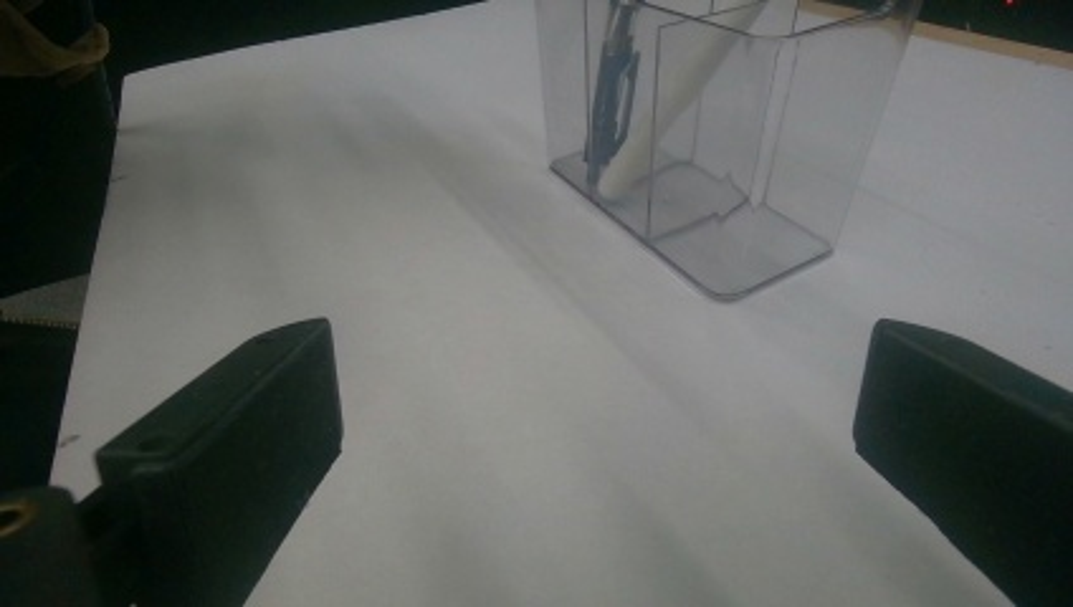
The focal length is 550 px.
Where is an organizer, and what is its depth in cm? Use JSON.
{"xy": [717, 97], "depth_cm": 15.2}
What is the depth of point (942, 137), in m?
0.268
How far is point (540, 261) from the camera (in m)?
0.214
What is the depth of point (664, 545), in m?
0.128
